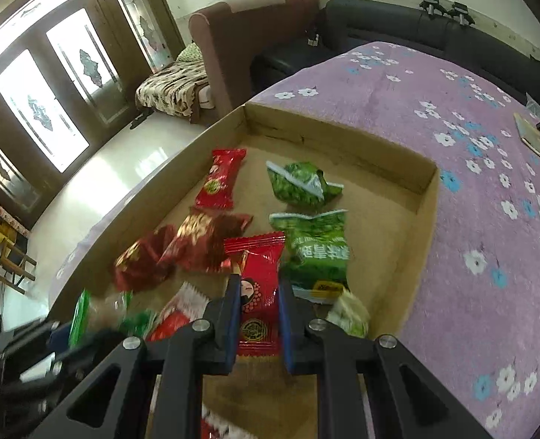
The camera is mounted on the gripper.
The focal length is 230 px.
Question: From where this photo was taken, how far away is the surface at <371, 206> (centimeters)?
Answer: Depth: 17.1 cm.

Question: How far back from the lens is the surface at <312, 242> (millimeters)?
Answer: Estimated at 130 mm.

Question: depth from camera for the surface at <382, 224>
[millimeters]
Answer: I'd estimate 161 mm.

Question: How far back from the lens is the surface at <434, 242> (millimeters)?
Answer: The camera is 147 mm from the surface at <434, 242>.

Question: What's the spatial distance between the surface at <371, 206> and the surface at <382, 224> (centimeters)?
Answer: My estimate is 1.8 cm.

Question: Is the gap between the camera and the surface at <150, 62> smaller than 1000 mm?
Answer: No

